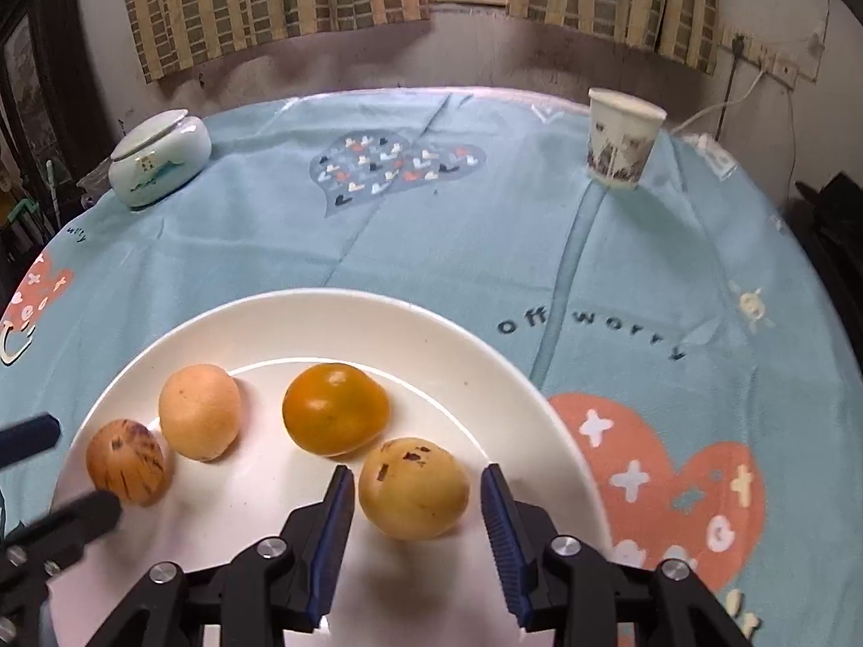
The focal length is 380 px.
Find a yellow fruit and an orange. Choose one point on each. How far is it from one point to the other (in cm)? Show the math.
Yellow fruit: pixel (200, 409), depth ≈ 14.5 cm
Orange: pixel (333, 406), depth ≈ 13.7 cm
Offset across the image ≈ 6.3 cm
Depth offset = 14.5 - 13.7 = 0.8 cm
Straight-line distance = √(offset across the image² + depth offset²) = √(6.3² + 0.8²) = 6.4 cm
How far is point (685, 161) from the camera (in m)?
0.304
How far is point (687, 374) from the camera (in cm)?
17.3
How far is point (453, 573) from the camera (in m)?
0.132
